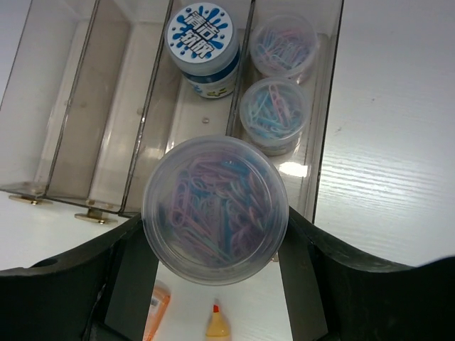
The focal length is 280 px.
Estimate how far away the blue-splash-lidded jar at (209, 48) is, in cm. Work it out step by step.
Real size ≈ 5.8 cm
Opposite edges: (176, 64), (237, 36)
Size in pixels = √((237 - 176)² + (64 - 36)²) = 67 px
Depth = focal length · real size / size in pixels = 280 · 5.8 / 67 = 24.2 cm
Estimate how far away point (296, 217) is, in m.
0.117
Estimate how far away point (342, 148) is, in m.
0.276
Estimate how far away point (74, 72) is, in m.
0.341
